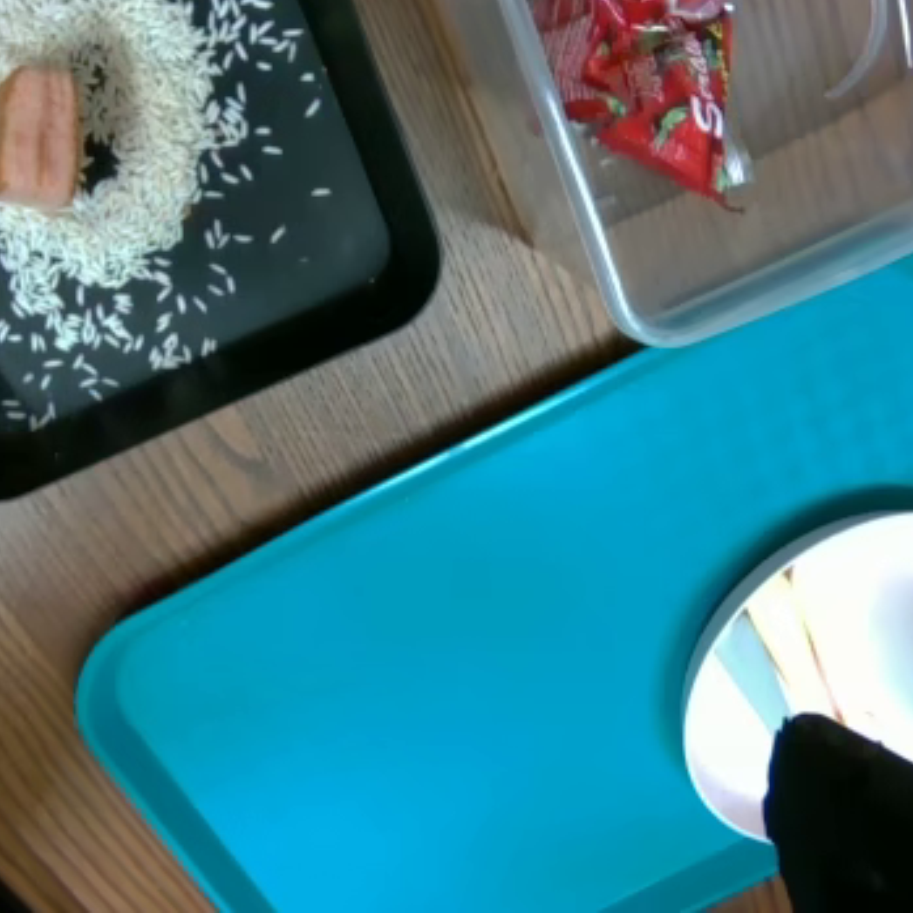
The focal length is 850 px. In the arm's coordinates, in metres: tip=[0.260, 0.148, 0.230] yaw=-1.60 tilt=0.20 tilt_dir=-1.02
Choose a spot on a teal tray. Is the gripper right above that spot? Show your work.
Teal tray: at (380, 718)
Going straight down, the gripper lands at: (259, 322)
Error right in the image ~ 0.048 m
Error up in the image ~ -0.182 m
Image right, in the arm's axes = (cos(yaw), sin(yaw)) = (cos(-1.60), sin(-1.60)) = (-0.029, -1.000)
Image up, in the arm's axes = (-sin(yaw), cos(yaw)) = (1.000, -0.029)
Move = error right * image right + error up * image up = 0.048 * (-0.029, -1.000) + (-0.182) * (1.000, -0.029) = (-0.183, -0.043) m
Goal = tip + move = (0.260, 0.148) + (-0.183, -0.043) = (0.077, 0.105) m
Length of the move = sqrt((-0.183)**2 + (-0.043)**2) = 0.188 m
Lined up (within 0.02 m)? 0.188 >= 0.02, so no
